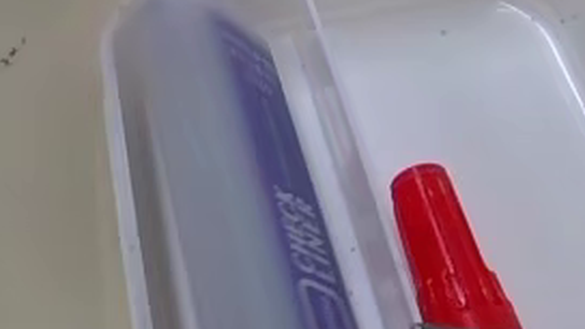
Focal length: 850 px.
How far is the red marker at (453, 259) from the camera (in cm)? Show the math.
True size ≈ 1.1 cm
Opposite edges: (412, 280), (478, 247)
Apparent size = √((478 - 412)² + (280 - 247)²) = 74 px
Depth = focal length × true size / apparent size = 850 × 1.1 / 74 = 12.6 cm
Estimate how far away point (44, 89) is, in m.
0.162
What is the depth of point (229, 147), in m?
0.132
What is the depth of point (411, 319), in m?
0.134
